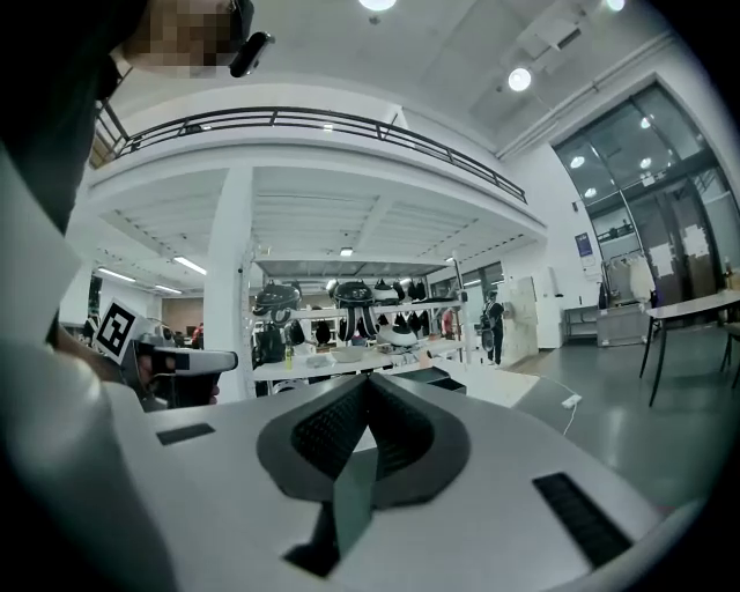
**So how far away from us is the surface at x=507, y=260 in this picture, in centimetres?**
Its depth is about 378.9 centimetres.

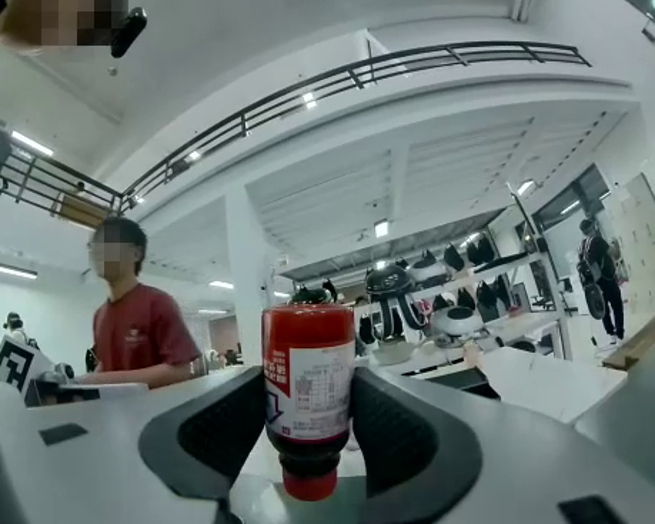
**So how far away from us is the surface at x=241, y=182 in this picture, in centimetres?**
Its depth is about 172.6 centimetres.

